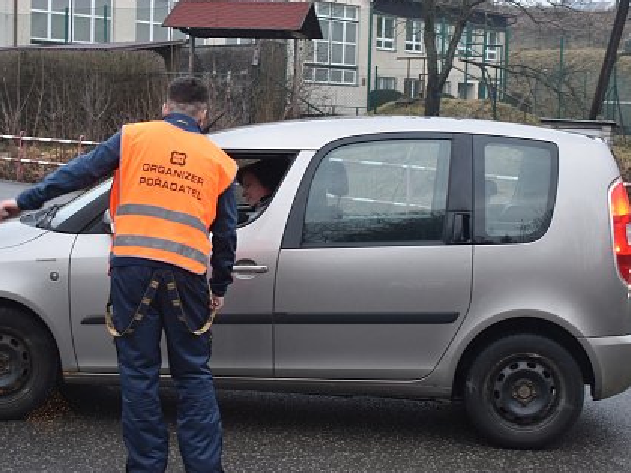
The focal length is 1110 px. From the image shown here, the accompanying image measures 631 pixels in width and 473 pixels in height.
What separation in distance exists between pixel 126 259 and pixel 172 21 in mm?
17034

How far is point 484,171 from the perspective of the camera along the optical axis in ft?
18.9

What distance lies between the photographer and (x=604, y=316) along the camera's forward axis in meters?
5.63

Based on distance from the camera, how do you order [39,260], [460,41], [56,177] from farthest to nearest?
1. [460,41]
2. [39,260]
3. [56,177]

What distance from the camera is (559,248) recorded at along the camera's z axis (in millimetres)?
5610

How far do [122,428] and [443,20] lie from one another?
3024 cm

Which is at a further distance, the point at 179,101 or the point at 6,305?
the point at 6,305

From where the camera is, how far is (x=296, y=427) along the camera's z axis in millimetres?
6034

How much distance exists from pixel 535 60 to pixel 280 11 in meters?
17.7

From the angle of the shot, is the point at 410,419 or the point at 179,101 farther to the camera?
the point at 410,419

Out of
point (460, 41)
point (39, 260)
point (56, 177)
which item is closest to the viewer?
point (56, 177)

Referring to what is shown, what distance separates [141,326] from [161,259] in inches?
12.0

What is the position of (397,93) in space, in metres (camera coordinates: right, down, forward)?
(3.20, -5.57, 43.36)

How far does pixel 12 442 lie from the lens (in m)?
5.58

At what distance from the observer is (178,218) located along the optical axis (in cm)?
470

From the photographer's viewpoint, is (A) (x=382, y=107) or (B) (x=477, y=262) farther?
(A) (x=382, y=107)

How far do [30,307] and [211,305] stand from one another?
4.28ft

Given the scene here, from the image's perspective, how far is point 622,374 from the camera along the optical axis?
570 centimetres

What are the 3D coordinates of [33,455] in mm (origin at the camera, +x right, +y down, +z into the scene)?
(-1349, 1050, 5373)

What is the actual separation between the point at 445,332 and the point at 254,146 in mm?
1384

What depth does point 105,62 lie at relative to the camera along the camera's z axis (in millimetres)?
25283

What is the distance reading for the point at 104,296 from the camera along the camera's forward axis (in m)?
5.64

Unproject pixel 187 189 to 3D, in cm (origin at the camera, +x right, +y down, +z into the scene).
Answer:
(-54, -20, 471)
